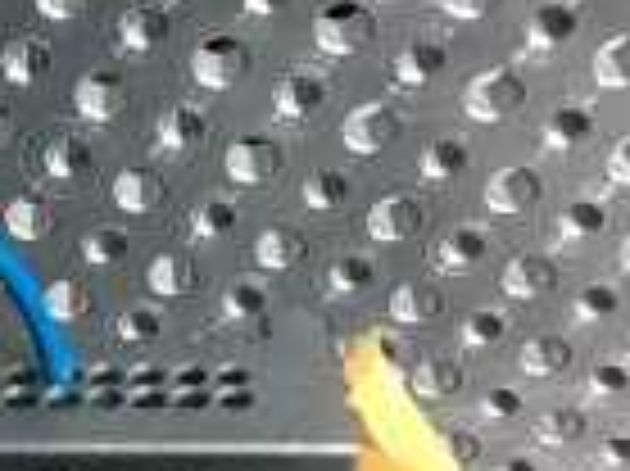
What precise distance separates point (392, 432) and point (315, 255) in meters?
0.12

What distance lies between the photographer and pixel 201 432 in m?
0.11

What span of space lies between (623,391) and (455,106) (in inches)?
2.99

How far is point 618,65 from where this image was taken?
23.1cm

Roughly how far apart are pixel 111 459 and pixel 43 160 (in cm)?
12.5

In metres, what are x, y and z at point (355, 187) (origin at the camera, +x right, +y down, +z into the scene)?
(0.007, -0.008, 0.238)

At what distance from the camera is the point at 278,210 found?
23.9 centimetres

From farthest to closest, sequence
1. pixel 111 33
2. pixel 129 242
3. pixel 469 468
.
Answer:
pixel 469 468 → pixel 129 242 → pixel 111 33

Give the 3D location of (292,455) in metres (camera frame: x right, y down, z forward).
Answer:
(-0.002, 0.018, 0.112)

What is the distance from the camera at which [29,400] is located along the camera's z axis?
117 millimetres

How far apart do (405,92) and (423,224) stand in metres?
0.03

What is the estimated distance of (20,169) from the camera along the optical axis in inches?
8.97

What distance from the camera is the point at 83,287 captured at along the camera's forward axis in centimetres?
24.5

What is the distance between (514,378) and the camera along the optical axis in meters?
0.27

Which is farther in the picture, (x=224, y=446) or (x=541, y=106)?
(x=541, y=106)

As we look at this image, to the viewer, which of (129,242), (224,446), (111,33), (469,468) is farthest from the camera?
(469,468)

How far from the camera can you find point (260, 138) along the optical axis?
0.764ft

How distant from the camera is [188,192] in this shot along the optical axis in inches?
9.25

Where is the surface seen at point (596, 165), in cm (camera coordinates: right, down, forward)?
(4.6, -1.2, 24.2)

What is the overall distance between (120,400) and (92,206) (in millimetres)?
121

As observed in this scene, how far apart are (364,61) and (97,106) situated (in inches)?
1.73
